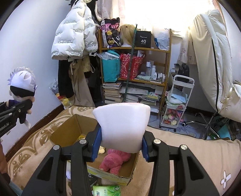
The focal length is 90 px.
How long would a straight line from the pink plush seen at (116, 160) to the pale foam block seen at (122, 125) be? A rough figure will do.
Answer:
The distance is about 20 cm.
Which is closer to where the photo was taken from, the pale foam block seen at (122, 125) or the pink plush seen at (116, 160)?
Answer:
The pale foam block is closer.
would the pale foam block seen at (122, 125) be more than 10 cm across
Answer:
nope
